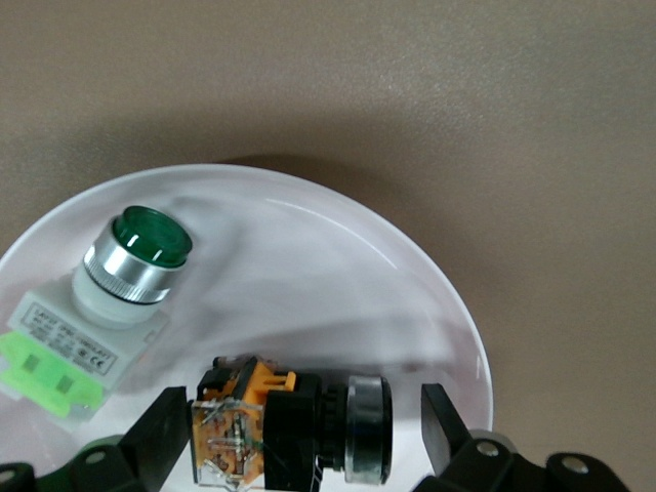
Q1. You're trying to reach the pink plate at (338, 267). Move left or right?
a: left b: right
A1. b

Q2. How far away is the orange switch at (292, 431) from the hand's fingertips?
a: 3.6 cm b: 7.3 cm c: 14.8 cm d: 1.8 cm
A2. a

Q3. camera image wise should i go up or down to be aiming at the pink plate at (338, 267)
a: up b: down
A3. a

